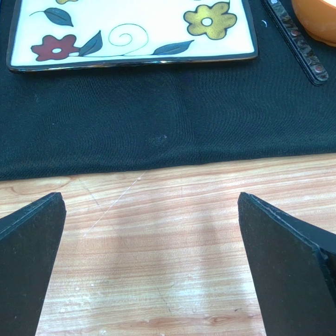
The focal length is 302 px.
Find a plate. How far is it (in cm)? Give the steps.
Location: (131, 28)
Opposite edges: (10, 35), (255, 35)
Size in pixels = 255 − 10 = 245 px
Actual size ≈ 21.3 cm
Distance = focal length × actual size ÷ size in pixels = 302 × 21.3 ÷ 245 = 26.3 cm
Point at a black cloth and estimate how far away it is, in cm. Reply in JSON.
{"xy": [172, 133], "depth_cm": 22.9}
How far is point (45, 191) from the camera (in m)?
0.224
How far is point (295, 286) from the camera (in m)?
0.090
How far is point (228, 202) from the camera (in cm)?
21.9
